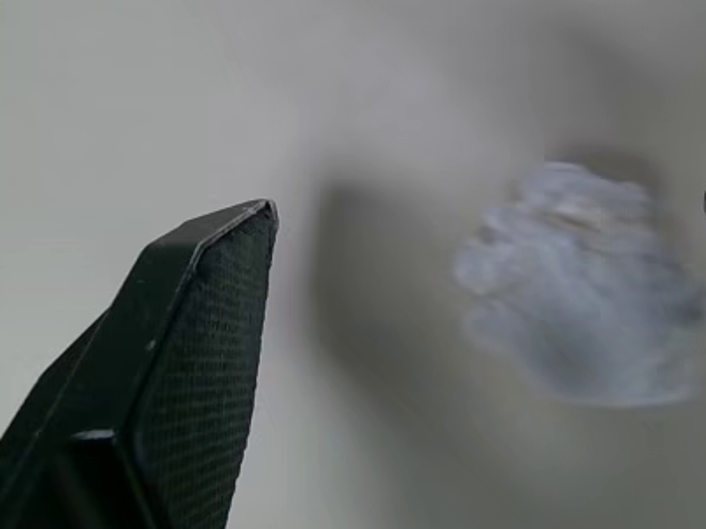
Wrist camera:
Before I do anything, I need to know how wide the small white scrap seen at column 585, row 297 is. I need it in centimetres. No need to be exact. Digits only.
4

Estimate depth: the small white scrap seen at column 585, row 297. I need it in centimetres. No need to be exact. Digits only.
11

